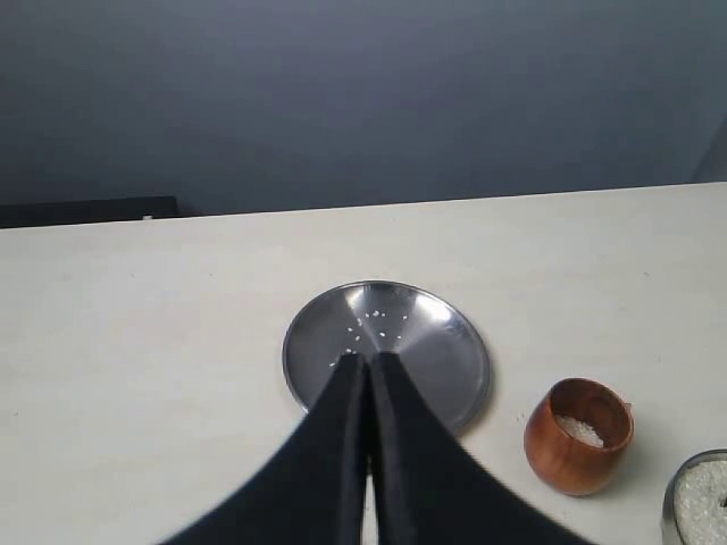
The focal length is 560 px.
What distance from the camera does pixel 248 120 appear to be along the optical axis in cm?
97.5

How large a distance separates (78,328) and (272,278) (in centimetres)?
20.0

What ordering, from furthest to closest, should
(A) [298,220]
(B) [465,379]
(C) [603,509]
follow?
(A) [298,220] > (B) [465,379] > (C) [603,509]

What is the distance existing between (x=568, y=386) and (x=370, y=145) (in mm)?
678

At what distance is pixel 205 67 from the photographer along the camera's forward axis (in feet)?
2.942

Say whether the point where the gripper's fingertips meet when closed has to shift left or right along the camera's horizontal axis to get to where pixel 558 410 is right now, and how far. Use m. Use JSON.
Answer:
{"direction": "right", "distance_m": 0.173}

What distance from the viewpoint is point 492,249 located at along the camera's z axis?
2.362 ft

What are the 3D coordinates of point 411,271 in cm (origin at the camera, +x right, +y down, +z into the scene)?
(6.1, 3.0, 67.1)

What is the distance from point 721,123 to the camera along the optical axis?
1.212 m

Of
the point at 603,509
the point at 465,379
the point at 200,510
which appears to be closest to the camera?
the point at 200,510

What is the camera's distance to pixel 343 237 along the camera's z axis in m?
0.709

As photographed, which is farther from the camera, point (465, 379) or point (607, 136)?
point (607, 136)

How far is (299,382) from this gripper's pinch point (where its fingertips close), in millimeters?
416

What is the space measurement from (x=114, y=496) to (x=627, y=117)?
3.674ft

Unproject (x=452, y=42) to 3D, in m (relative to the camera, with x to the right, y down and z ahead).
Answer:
(0.155, -0.349, 0.957)

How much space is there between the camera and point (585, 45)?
3.339 feet

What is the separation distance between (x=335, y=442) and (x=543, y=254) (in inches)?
26.91

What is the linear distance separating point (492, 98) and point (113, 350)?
795mm

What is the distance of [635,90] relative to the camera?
3.633 ft

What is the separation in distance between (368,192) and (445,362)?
627mm

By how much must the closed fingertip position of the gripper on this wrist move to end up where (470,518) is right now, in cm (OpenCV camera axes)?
(1.0, -0.2, -5.8)

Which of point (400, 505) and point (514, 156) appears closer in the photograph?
point (400, 505)

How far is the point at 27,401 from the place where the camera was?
0.493m

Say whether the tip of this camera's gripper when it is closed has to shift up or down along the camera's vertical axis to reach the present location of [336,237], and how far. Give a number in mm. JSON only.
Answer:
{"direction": "up", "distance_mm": 44}

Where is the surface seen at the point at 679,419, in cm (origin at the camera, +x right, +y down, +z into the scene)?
(30.6, 16.6, 54.3)

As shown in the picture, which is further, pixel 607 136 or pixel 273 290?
pixel 607 136

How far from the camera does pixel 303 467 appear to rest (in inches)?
2.96
